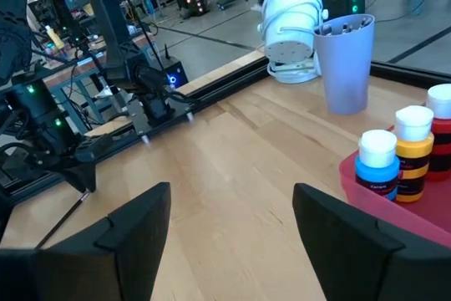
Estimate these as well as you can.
Operator question: is the bottle seen at [447, 95] on the right of the gripper? -> Yes.
Along the line the hand is pointing, how far ahead of the fingertips does the bottle seen at [447, 95] lie in centimetres? Leave out the unit. -> 14.5
Using the camera on my hand, how far up or down is the bottle seen at [447, 95] from where I point in centimetres? -> 1.5 up
